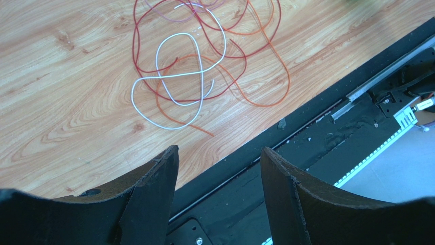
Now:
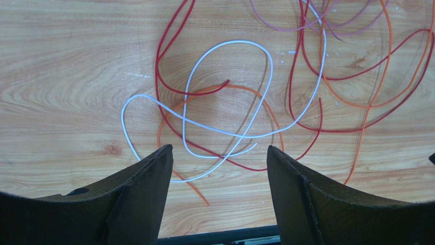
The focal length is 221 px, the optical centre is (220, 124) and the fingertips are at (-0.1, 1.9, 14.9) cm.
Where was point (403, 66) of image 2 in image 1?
[263, 2]
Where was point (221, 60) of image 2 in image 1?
[167, 50]
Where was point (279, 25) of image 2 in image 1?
[185, 19]
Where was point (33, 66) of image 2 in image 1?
[80, 101]
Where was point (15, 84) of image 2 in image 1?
[75, 115]
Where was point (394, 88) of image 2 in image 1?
[269, 14]
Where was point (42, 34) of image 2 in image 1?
[78, 84]
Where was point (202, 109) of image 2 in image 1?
[173, 79]
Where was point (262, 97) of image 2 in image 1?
[198, 55]
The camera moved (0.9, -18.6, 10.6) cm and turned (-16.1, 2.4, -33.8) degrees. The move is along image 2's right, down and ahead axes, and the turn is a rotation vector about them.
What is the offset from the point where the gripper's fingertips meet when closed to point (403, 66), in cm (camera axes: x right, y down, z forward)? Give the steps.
Same point in image 1: (263, 2)
Lens distortion: small
Corrected for the turn = (263, 2) rotated by (16.1, -2.4, 33.8) degrees = (353, -34)
Disparity in y = -34 − 66 = -100 px
Pixels from centre = -34 − 124 = -158 px
Depth = (focal length × move down − pixels from centre × move ahead) / disparity = (221 × (-18.6) − (-158) × 10.6) / (-100) = (-4110.6 − (-1674.8)) / (-100) = -2435.8 / (-100) = 24.4 cm
Right of the camera ≈ 20.5 cm
Down from the camera ≈ -6.5 cm
Offset = (right, down, depth) − fingertips = (20.5, -6.5, 24.4) − (-0.1, 1.9, 14.9) = (20.6, -8.4, 9.5) cm
Between the fingers? no
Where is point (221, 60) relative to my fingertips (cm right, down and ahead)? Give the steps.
Same point in image 1: (167, 50)
Lens distortion: small
Corrected for the turn = (167, 50) rotated by (16.1, -2.4, 33.8) degrees = (227, -50)
Disparity in y = -50 − 60 = -110 px
Pixels from centre = -50 − 124 = -174 px
Depth = (focal length × move down − pixels from centre × move ahead) / disparity = (221 × (-18.6) − (-174) × 10.6) / (-110) = (-4110.6 − (-1844.4)) / (-110) = -2266.2 / (-110) = 20.6 cm
Right of the camera = (x − centre x) × depth / focal length = (221 − 220) × 20.6 / 221 = 0.1 cm
Down from the camera = (y − centre y) × depth / focal length = (60 − 124) × 20.6 / 221 = -6.0 cm
Offset = (right, down, depth) − fingertips = (0.1, -6.0, 20.6) − (-0.1, 1.9, 14.9) = (0.2, -7.9, 5.7) cm
Between the fingers? no
